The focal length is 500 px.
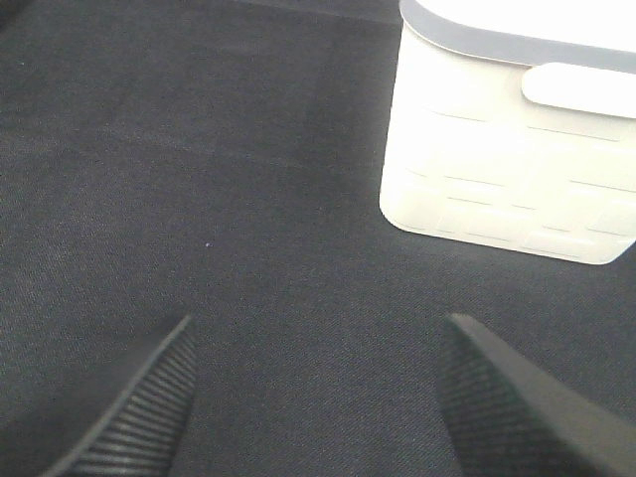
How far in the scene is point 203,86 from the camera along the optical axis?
57.2 cm

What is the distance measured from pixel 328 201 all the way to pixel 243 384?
0.189 meters

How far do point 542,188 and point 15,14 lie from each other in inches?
26.02

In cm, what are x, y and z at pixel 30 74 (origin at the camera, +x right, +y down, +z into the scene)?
(-32.6, -16.7, 56.9)

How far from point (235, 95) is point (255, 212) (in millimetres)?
173

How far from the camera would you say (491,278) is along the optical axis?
16.96 inches

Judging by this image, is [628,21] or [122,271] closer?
[628,21]

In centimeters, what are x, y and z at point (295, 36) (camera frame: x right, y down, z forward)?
(-2.9, -24.0, 64.7)

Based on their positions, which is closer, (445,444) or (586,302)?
(445,444)

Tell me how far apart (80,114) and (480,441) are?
1.772ft

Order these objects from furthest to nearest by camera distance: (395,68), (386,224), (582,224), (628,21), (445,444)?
(395,68) → (386,224) → (582,224) → (445,444) → (628,21)

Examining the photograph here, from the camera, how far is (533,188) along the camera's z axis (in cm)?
37.4

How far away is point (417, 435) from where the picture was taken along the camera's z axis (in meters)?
0.346

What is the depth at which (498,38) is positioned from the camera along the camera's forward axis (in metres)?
0.280

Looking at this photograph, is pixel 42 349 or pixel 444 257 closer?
pixel 42 349

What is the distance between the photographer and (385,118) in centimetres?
55.5

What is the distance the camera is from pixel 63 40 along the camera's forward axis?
612 millimetres

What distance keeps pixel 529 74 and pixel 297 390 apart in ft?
0.848

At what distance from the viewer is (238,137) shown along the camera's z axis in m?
0.523

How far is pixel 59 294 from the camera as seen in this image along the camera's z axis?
1.307 feet

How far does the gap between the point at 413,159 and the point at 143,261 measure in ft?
0.783

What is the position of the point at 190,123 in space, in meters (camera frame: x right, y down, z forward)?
(-0.136, -0.104, 0.532)

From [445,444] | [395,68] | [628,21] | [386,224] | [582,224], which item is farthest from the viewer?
[395,68]
